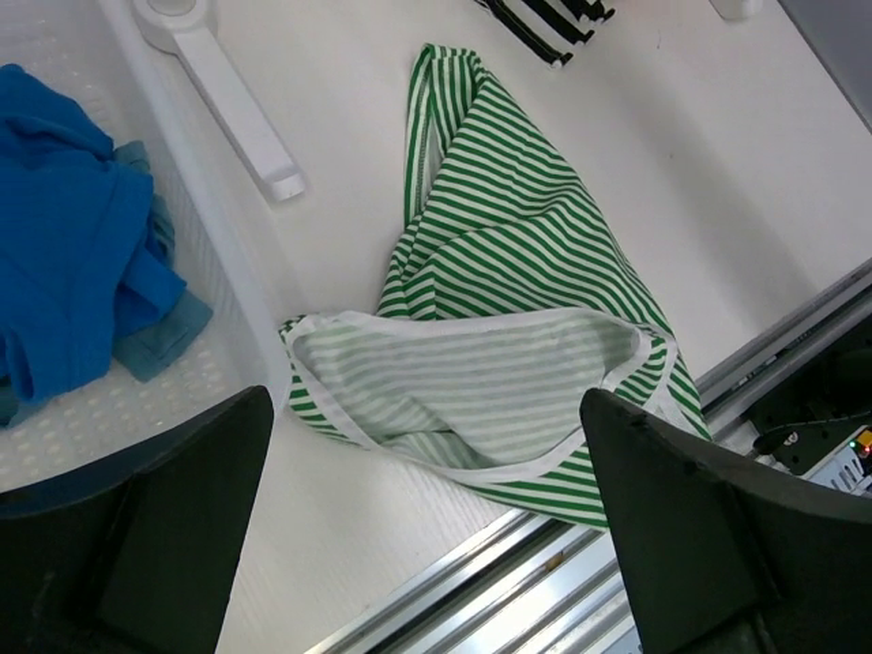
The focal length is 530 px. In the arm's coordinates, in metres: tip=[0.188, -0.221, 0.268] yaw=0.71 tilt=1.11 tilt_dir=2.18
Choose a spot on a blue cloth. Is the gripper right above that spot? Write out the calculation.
Blue cloth: pixel (86, 285)
Spot straight below the gripper: (367, 434)
Gap right in the picture ~ -0.168 m
Gap up in the picture ~ 0.078 m
Picture right, in the arm's axes = (cos(yaw), sin(yaw)) = (cos(0.71), sin(0.71)) = (0.758, 0.652)
Picture up, in the arm's axes = (-sin(yaw), cos(yaw)) = (-0.652, 0.758)
Move = gap right * picture right + gap up * picture up = -0.168 * (0.758, 0.652) + 0.078 * (-0.652, 0.758) = (-0.178, -0.050) m
Target = tip + move = (0.188, -0.221) + (-0.178, -0.050) = (0.010, -0.271) m
Distance to move = sqrt((-0.178)**2 + (-0.050)**2) = 0.185 m
Lined up (within 0.02 m)? 0.185 >= 0.02, so no
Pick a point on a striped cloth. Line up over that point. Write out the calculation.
Striped cloth: pixel (507, 237)
Spot straight below the gripper: (367, 434)
Gap right in the picture ~ 0.105 m
Gap up in the picture ~ 0.155 m
Picture right, in the arm's axes = (cos(yaw), sin(yaw)) = (cos(0.71), sin(0.71)) = (0.758, 0.652)
Picture up, in the arm's axes = (-sin(yaw), cos(yaw)) = (-0.652, 0.758)
Move = gap right * picture right + gap up * picture up = 0.105 * (0.758, 0.652) + 0.155 * (-0.652, 0.758) = (-0.021, 0.186) m
Target = tip + move = (0.188, -0.221) + (-0.021, 0.186) = (0.167, -0.035) m
Distance to move = sqrt((-0.021)**2 + 0.186**2) = 0.187 m
Lined up to begin with (within 0.02 m)? 0.187 >= 0.02, so no
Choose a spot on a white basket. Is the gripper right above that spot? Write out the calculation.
White basket: pixel (83, 47)
Spot straight below the gripper: (367, 434)
Gap right in the picture ~ -0.215 m
Gap up in the picture ~ 0.270 m
Picture right, in the arm's axes = (cos(yaw), sin(yaw)) = (cos(0.71), sin(0.71)) = (0.758, 0.652)
Picture up, in the arm's axes = (-sin(yaw), cos(yaw)) = (-0.652, 0.758)
Move = gap right * picture right + gap up * picture up = -0.215 * (0.758, 0.652) + 0.270 * (-0.652, 0.758) = (-0.339, 0.064) m
Target = tip + move = (0.188, -0.221) + (-0.339, 0.064) = (-0.151, -0.157) m
Distance to move = sqrt((-0.339)**2 + 0.064**2) = 0.345 m
Lined up (within 0.02 m)? 0.345 >= 0.02, so no
